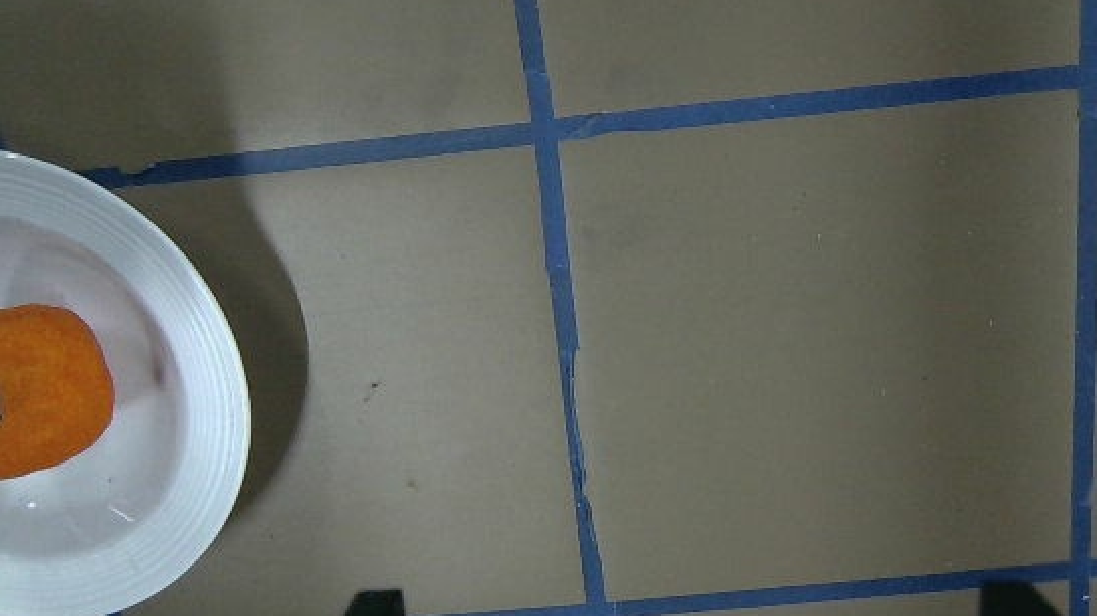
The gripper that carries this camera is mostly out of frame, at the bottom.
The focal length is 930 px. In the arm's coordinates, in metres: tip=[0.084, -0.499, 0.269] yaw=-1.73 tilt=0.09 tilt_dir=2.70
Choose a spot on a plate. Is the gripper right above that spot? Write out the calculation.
Plate: pixel (83, 538)
Where the gripper would land: (659, 289)
Error right in the image ≈ -0.270 m
Error up in the image ≈ -0.114 m
Image right, in the arm's axes = (cos(yaw), sin(yaw)) = (cos(-1.73), sin(-1.73)) = (-0.159, -0.987)
Image up, in the arm's axes = (-sin(yaw), cos(yaw)) = (0.987, -0.159)
Move = error right * image right + error up * image up = -0.270 * (-0.159, -0.987) + (-0.114) * (0.987, -0.159) = (-0.070, 0.285) m
Target = tip + move = (0.084, -0.499) + (-0.070, 0.285) = (0.014, -0.214) m
Distance to move = sqrt((-0.070)^2 + 0.285^2) = 0.293 m
Lined up (within 0.02 m)? 0.293 >= 0.02, so no
